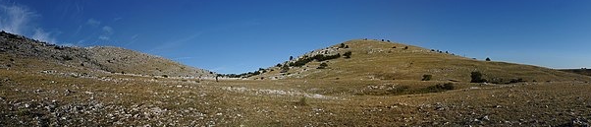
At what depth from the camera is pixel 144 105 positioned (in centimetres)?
1995

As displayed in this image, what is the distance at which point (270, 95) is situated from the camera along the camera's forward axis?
99.3 feet

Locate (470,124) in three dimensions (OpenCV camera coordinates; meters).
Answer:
(8.44, 2.93, 16.75)

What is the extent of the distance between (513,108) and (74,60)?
7567 cm

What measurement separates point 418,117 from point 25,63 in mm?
52802

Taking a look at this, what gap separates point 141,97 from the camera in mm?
22536

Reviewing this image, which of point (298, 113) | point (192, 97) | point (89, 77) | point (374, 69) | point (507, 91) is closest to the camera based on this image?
point (298, 113)

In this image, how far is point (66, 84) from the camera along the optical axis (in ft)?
89.0

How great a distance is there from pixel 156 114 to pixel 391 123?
1208 centimetres

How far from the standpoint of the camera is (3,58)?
164ft

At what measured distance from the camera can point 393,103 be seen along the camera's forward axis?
2656cm

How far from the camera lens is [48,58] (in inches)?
2450

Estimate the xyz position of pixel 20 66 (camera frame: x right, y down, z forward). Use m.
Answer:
(-34.26, 0.36, 44.42)

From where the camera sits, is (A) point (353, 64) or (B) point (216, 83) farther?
(A) point (353, 64)

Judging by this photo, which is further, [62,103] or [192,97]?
[192,97]

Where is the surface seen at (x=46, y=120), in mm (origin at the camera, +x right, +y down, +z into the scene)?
(-10555, 2414, 15147)

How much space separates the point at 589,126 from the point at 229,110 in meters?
17.4

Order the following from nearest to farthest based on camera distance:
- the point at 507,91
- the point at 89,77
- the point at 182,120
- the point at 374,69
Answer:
the point at 182,120 → the point at 507,91 → the point at 89,77 → the point at 374,69

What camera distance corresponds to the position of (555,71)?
5901cm

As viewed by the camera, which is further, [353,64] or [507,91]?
[353,64]

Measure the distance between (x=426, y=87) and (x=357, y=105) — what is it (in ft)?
56.7

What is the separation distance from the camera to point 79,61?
69933 millimetres

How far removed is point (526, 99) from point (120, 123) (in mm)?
24338
